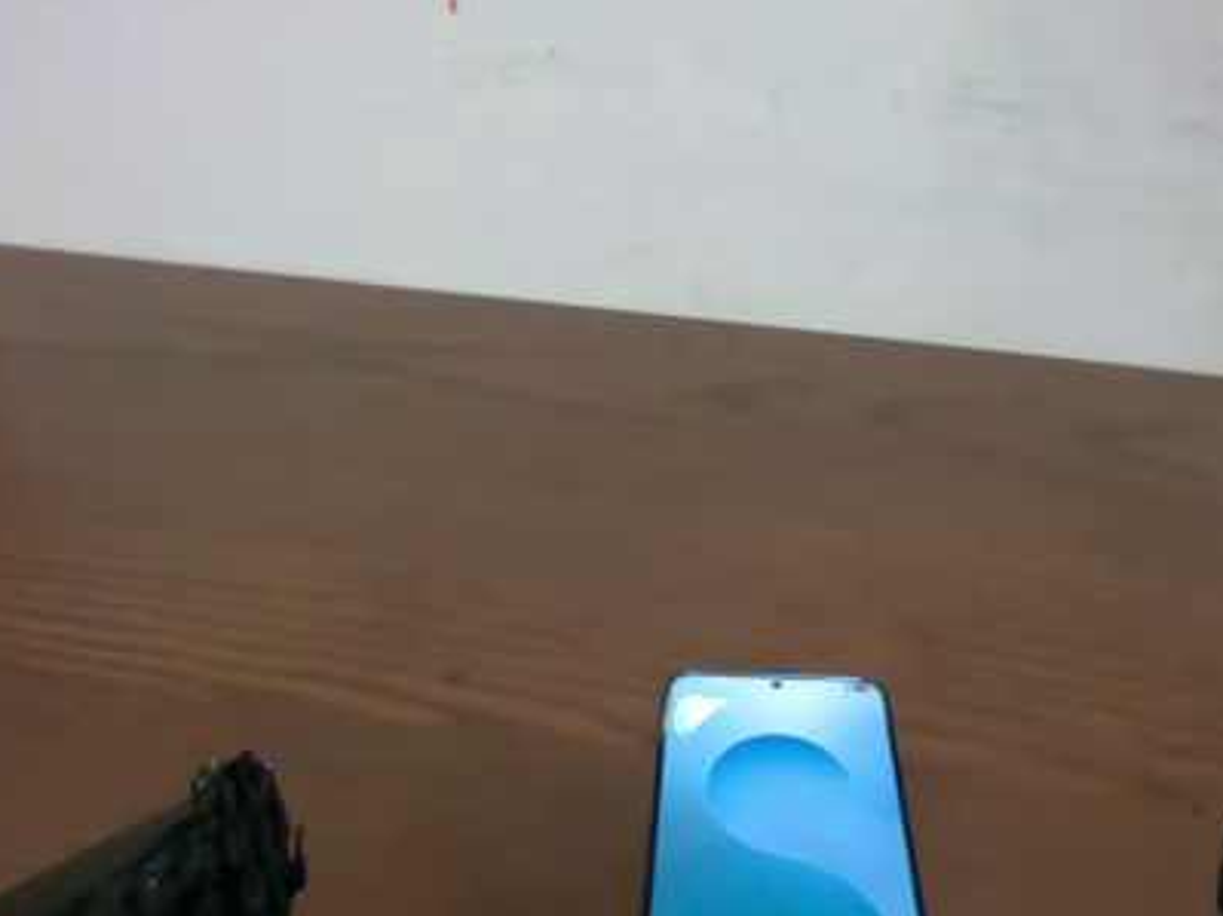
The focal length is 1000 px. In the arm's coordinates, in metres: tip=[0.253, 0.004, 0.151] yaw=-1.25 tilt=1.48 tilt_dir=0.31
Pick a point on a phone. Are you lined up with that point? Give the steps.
Phone: at (783, 902)
Spot straight below the gripper: below the image
Error right in the image ~ 0.022 m
Error up in the image ~ 0.108 m
Image right, in the arm's axes = (cos(yaw), sin(yaw)) = (cos(-1.25), sin(-1.25)) = (0.315, -0.949)
Image up, in the arm's axes = (-sin(yaw), cos(yaw)) = (0.949, 0.315)
Move = error right * image right + error up * image up = 0.022 * (0.315, -0.949) + 0.108 * (0.949, 0.315) = (0.109, 0.013) m
Target = tip + move = (0.253, 0.004) + (0.109, 0.013) = (0.362, 0.017) m
Length of the move = sqrt(0.109**2 + 0.013**2) = 0.110 m
Lined up (within 0.02 m)? 0.110 >= 0.02, so no
